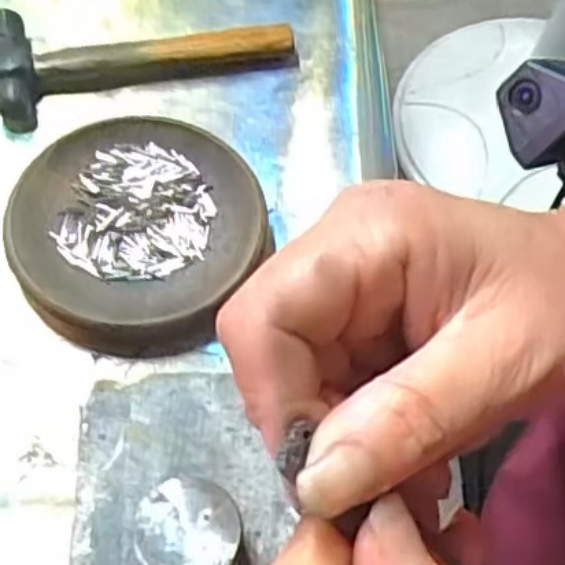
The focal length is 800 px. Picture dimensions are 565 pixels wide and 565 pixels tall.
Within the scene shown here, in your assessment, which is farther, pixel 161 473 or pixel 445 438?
pixel 161 473

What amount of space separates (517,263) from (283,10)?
0.976ft

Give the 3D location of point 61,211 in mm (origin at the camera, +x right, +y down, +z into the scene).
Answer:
(-102, -32, 362)

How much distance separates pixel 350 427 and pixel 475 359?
32 mm

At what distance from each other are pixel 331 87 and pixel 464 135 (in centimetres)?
71.1

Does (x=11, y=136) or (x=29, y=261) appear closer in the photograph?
(x=29, y=261)

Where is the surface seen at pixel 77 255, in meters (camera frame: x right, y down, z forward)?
(-0.091, -0.012, 0.351)

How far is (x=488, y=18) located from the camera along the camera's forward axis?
1.217m

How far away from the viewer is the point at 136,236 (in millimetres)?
360

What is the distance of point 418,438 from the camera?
6.66 inches

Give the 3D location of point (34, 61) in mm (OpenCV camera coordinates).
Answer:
(-125, -112, 398)

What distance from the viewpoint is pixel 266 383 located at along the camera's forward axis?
0.567 ft

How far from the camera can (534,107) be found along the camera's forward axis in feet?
0.897

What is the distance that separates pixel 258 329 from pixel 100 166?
0.749 ft

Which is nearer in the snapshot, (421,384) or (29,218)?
(421,384)

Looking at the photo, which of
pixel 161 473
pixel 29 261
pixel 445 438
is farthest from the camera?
pixel 29 261

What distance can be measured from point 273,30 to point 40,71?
0.121 metres

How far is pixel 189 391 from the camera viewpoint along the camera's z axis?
291 millimetres

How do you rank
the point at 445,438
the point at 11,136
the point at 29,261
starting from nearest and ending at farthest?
the point at 445,438
the point at 29,261
the point at 11,136

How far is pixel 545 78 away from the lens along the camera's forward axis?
26.8cm

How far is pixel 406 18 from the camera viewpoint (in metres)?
1.224

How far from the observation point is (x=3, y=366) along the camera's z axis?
33.2 cm

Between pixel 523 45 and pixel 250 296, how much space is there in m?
1.046
